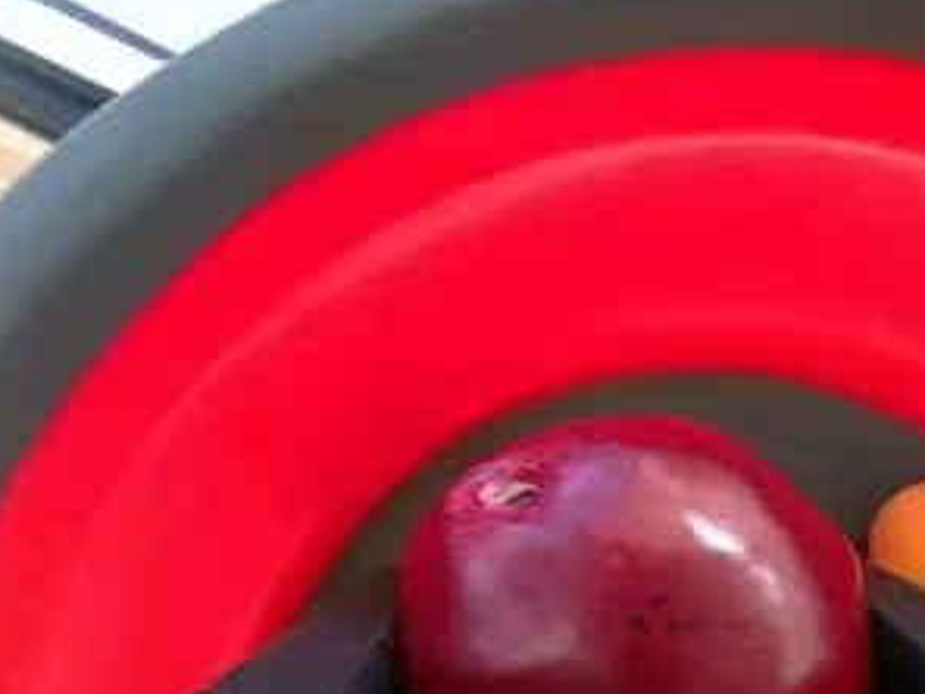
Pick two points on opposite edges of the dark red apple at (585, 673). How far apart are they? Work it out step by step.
Physical size ≈ 4.1 cm
Edges: (404, 673), (870, 673)
Apparent size = 870 - 404 = 466 px
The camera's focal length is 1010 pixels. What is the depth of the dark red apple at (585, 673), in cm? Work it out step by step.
Distance from the camera = focal length * physical size / apparent size = 1010 * 4.1 / 466 = 8.9 cm
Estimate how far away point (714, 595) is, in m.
0.084
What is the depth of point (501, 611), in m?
0.086
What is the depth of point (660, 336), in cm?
15.0
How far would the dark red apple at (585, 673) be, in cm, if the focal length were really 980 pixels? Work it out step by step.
Distance from the camera = focal length * physical size / apparent size = 980 * 4.1 / 466 = 8.6 cm
